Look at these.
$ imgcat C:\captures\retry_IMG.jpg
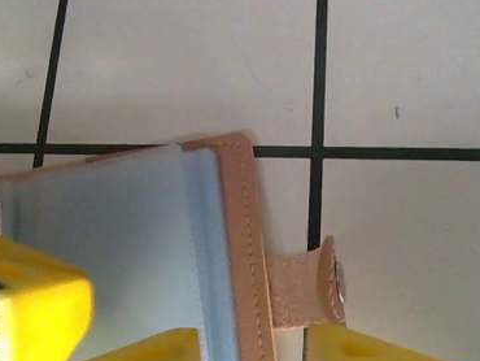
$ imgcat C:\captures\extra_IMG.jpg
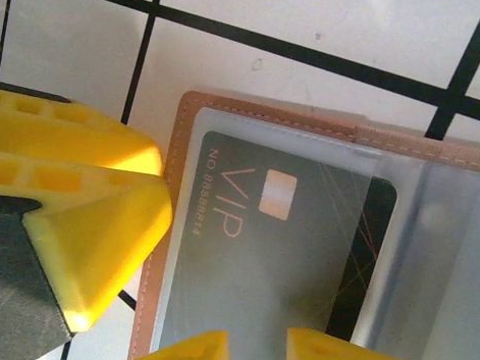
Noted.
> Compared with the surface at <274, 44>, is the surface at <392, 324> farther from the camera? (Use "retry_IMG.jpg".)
nope
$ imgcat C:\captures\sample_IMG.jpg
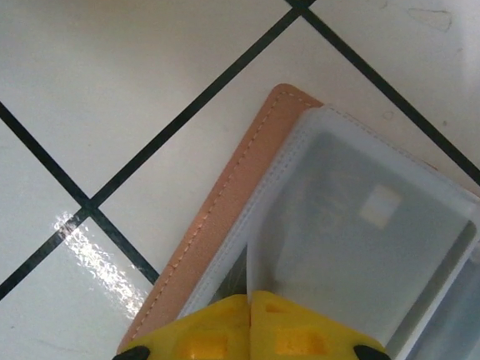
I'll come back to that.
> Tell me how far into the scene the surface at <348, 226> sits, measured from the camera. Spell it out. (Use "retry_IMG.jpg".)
one hundred fifty-six millimetres
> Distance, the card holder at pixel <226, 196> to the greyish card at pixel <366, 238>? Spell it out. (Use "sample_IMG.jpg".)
forty-six millimetres
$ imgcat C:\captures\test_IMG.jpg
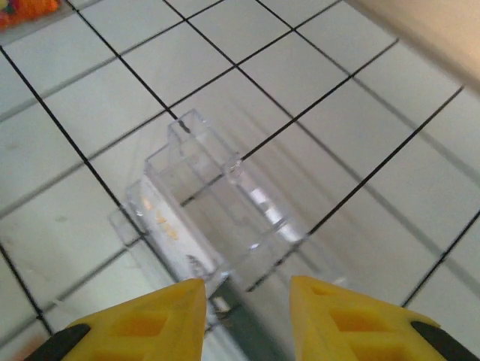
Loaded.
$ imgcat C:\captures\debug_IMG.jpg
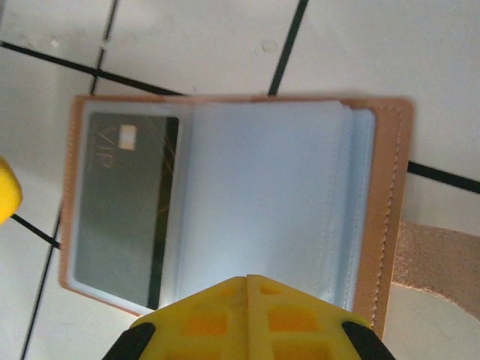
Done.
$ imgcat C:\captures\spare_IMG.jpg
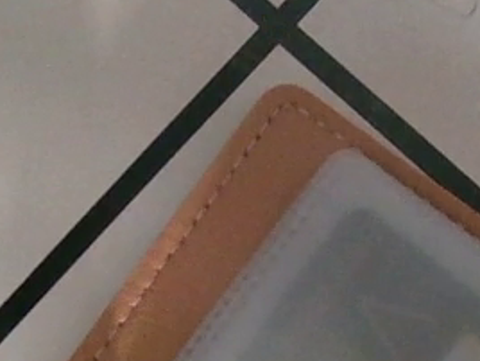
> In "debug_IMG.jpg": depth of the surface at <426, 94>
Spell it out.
ninety-eight millimetres
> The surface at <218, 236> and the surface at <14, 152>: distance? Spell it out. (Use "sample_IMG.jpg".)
seventy-six millimetres
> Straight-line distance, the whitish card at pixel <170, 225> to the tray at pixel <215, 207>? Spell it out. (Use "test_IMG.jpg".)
seventy-four millimetres
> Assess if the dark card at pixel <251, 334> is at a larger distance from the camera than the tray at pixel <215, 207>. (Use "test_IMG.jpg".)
nope
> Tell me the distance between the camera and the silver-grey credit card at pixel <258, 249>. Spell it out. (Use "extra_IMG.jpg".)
one hundred nine millimetres
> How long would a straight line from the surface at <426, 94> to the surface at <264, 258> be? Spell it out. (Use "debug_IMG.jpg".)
eighty millimetres
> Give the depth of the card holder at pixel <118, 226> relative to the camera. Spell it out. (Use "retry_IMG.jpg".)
one hundred sixty-four millimetres
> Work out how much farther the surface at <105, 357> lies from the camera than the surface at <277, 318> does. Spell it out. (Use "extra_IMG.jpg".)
fifty-one millimetres
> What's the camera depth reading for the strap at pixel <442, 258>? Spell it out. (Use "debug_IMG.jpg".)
ninety-three millimetres
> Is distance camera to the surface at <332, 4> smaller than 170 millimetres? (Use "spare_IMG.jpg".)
yep
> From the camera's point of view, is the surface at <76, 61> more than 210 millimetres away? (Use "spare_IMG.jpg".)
nope
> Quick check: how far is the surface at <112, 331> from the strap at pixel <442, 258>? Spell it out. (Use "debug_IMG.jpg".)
one hundred fifty-two millimetres
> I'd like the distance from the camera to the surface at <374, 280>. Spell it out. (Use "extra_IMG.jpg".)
eighty-nine millimetres
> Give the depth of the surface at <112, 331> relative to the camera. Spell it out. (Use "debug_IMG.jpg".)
one hundred fifty-two millimetres
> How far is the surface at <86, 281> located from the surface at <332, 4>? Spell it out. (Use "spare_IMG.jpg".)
fifty-six millimetres
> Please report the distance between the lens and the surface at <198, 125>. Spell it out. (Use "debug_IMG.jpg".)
one hundred twenty-seven millimetres
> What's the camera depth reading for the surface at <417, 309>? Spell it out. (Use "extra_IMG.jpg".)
eighty-three millimetres
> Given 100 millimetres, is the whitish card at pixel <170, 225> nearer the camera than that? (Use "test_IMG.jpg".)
nope
